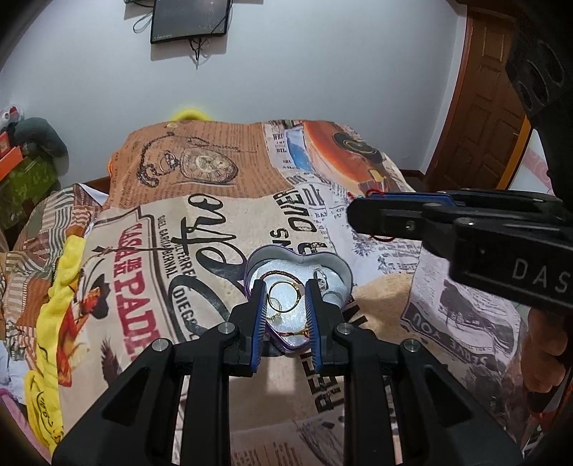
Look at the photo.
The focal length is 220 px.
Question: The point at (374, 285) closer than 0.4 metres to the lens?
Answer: yes

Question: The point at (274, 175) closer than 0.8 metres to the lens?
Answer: yes

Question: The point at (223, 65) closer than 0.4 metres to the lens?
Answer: no

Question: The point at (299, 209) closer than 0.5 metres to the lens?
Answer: yes

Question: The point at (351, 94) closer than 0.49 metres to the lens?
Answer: no

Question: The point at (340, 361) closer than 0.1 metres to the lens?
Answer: yes

